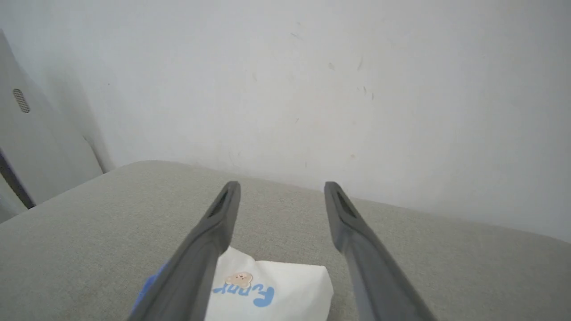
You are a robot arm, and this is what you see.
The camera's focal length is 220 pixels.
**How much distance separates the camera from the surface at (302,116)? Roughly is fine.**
0.56m

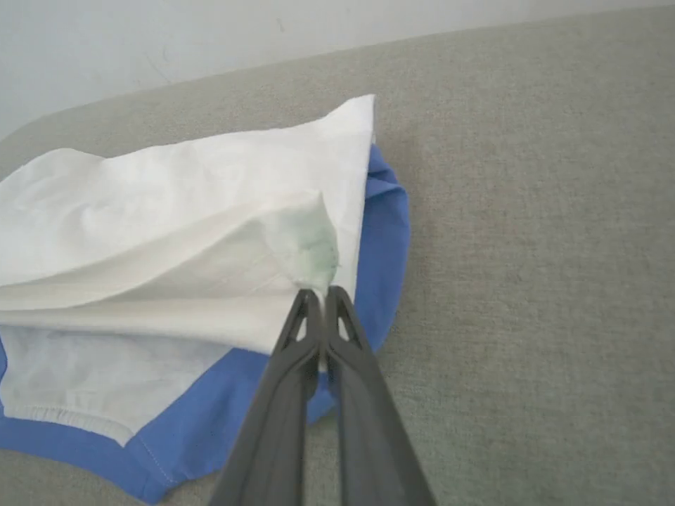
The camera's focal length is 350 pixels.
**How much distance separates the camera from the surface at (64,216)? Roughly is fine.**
0.20m

